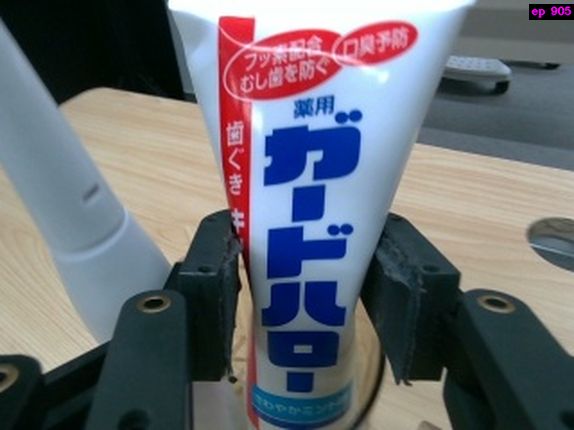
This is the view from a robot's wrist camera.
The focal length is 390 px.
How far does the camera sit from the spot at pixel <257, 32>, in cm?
~6.8 centimetres.
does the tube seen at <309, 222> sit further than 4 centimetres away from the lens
Yes.
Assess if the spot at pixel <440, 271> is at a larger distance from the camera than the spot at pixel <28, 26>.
No.
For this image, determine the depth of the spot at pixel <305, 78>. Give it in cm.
~7.0 centimetres.
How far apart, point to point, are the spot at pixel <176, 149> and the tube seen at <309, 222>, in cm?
~32.8 centimetres.
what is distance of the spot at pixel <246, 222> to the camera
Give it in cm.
~8.4 centimetres.
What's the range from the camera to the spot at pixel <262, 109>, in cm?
~7.3 centimetres.
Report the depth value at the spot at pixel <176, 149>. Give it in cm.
~38.2 centimetres.
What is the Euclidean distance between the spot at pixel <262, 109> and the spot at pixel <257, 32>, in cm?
~1.3 centimetres.
